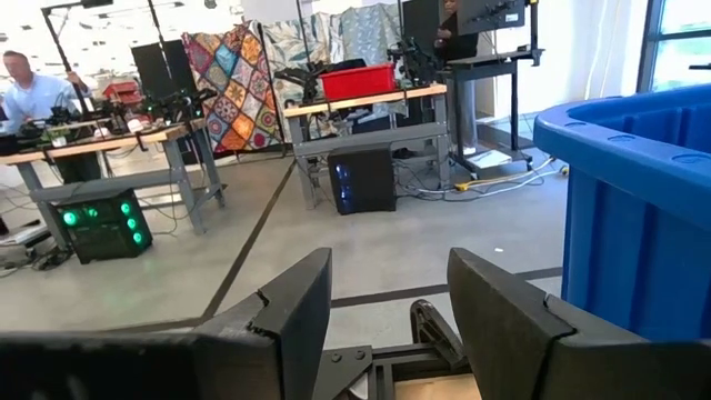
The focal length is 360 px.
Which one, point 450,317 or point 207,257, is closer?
point 450,317

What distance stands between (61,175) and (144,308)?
1.658 meters

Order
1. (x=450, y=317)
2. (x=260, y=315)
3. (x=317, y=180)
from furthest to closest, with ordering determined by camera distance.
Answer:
(x=317, y=180) > (x=450, y=317) > (x=260, y=315)

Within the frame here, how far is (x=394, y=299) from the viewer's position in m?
1.746

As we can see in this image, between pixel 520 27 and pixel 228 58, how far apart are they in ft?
11.654

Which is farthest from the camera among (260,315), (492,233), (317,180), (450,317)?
(317,180)

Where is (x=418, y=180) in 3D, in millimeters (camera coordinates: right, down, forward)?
(504, -197, 3061)

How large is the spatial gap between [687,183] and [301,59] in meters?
5.044

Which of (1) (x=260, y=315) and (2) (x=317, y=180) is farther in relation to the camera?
(2) (x=317, y=180)

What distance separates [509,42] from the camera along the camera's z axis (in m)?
3.050

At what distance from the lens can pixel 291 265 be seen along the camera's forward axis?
7.208ft

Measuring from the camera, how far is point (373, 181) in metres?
2.663

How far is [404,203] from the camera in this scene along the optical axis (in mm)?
2836

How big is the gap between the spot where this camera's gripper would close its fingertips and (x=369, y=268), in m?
1.956

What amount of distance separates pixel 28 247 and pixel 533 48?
413.8 cm

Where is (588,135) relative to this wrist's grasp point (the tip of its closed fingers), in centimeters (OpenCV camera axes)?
(12.3, -5.9, 9.7)

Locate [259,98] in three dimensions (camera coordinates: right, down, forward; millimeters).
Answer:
(-1332, -1410, 4797)

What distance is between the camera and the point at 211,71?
4746 millimetres

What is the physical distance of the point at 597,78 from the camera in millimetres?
3808

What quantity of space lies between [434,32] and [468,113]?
75.2cm

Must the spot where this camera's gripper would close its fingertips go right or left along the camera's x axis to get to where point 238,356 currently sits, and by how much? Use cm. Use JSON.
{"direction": "left", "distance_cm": 2.5}

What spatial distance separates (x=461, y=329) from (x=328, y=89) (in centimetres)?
274.3

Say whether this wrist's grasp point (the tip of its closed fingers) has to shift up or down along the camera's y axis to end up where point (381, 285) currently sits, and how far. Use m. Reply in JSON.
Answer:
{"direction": "down", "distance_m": 0.406}

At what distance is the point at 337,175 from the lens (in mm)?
2690

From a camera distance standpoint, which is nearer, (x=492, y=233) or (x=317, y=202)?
(x=492, y=233)

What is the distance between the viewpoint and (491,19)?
271.4cm

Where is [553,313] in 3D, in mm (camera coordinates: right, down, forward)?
(36, 20, 66)
